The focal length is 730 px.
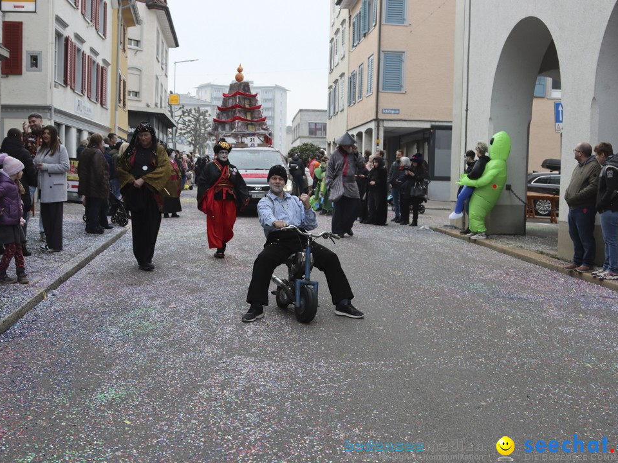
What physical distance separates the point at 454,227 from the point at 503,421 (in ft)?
44.1

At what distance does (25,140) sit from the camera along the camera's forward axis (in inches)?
468

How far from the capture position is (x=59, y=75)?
24.7 meters

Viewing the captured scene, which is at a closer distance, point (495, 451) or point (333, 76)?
point (495, 451)

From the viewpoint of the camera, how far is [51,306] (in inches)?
287

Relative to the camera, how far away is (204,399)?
4495mm

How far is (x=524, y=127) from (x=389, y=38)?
18868 mm

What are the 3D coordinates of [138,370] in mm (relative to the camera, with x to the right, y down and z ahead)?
(-1195, 973, 5115)

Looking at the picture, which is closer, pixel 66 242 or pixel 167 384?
pixel 167 384

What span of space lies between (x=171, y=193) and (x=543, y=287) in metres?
5.08

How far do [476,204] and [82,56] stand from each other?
18917 millimetres

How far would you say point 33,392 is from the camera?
4584 mm

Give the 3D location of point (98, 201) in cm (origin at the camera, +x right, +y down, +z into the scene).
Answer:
(-383, -54, 1324)

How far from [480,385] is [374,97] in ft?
96.3

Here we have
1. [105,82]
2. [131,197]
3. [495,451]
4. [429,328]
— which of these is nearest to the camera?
[495,451]

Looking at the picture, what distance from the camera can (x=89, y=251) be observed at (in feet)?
35.8

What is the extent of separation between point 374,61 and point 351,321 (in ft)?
92.3

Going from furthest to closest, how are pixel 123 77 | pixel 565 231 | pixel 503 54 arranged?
pixel 123 77 > pixel 503 54 > pixel 565 231

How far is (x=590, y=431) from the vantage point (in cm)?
407

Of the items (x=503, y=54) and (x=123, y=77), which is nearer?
(x=503, y=54)

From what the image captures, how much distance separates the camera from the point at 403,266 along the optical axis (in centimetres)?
1062

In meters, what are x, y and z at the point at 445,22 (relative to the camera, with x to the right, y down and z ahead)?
(6.20, -9.47, 33.25)

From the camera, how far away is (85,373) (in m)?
5.00
